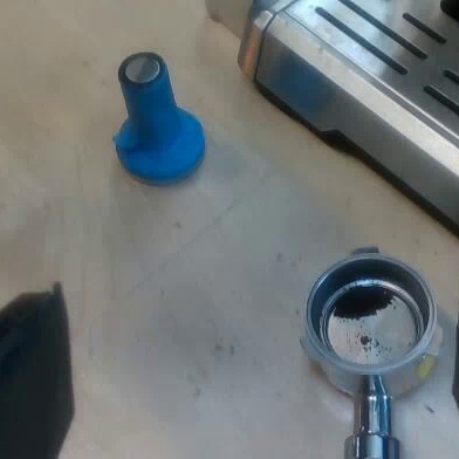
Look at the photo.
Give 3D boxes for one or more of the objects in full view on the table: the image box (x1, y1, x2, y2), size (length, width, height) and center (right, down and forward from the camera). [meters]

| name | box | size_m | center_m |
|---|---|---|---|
| blue coffee tamper | [114, 53, 205, 185] | [0.048, 0.037, 0.071] | [-0.040, -0.057, 0.391] |

